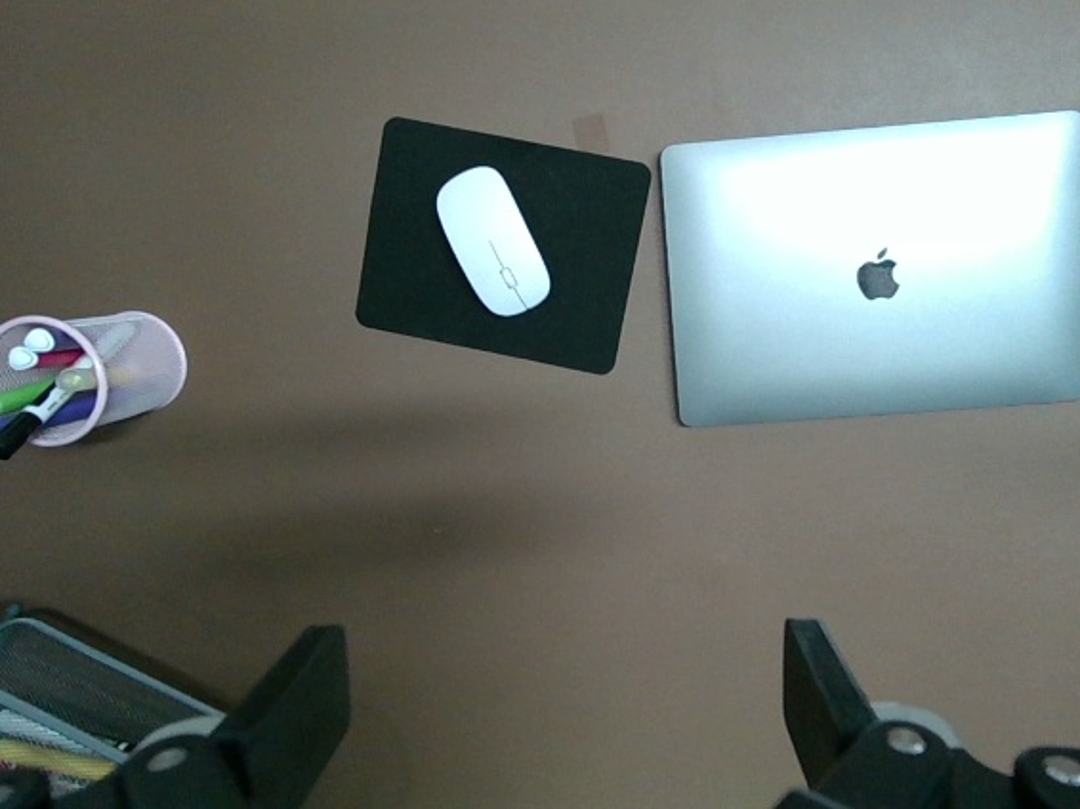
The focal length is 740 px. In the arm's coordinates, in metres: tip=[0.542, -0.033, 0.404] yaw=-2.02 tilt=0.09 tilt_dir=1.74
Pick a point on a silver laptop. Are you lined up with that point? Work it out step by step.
Silver laptop: pixel (867, 269)
Going straight down, the gripper lands at: (642, 366)
Gap right in the picture ~ 0.167 m
Gap up in the picture ~ 0.071 m
Picture right, in the arm's axes = (cos(yaw), sin(yaw)) = (cos(-2.02), sin(-2.02)) = (-0.434, -0.901)
Picture up, in the arm's axes = (-sin(yaw), cos(yaw)) = (0.901, -0.434)
Move = gap right * picture right + gap up * picture up = 0.167 * (-0.434, -0.901) + 0.071 * (0.901, -0.434) = (-0.009, -0.181) m
Goal = tip + move = (0.542, -0.033) + (-0.009, -0.181) = (0.533, -0.214) m
Length of the move = sqrt((-0.009)**2 + (-0.181)**2) = 0.181 m
Lined up (within 0.02 m)? 0.181 >= 0.02, so no
